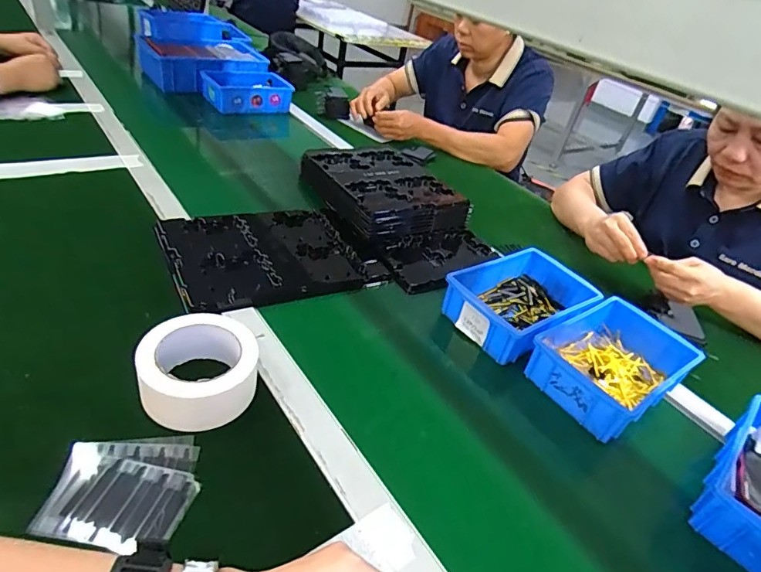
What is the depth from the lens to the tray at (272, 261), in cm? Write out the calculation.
Opposite edges: (168, 267), (354, 252)
Real size across the view ≈ 26.2 cm
Size in the image = √((354 - 168)² + (267 - 252)²) = 187 px
Focal length ≈ 470 px
Distance from the camera = focal length · real size / size in the image = 470 · 26.2 / 187 = 65.9 cm
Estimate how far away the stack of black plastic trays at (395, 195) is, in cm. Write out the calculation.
Opposite edges: (302, 157), (465, 227)
Real size across the view ≈ 31.7 cm
Size in the image = √((465 - 302)² + (227 - 157)²) = 177 px
Distance from the camera = focal length · real size / size in the image = 470 · 31.7 / 177 = 84.2 cm
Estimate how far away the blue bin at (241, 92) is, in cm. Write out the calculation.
Opposite edges: (200, 89), (294, 91)
Real size across the view ≈ 20.1 cm
Size in the image = √((294 - 200)² + (91 - 89)²) = 94 px
Distance from the camera = focal length · real size / size in the image = 470 · 20.1 / 94 = 100.5 cm
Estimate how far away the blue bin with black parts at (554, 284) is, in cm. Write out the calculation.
Opposite edges: (441, 310), (603, 295)
Real size across the view ≈ 22.6 cm
Size in the image = √((603 - 441)² + (310 - 295)²) = 163 px
Distance from the camera = focal length · real size / size in the image = 470 · 22.6 / 163 = 65.2 cm
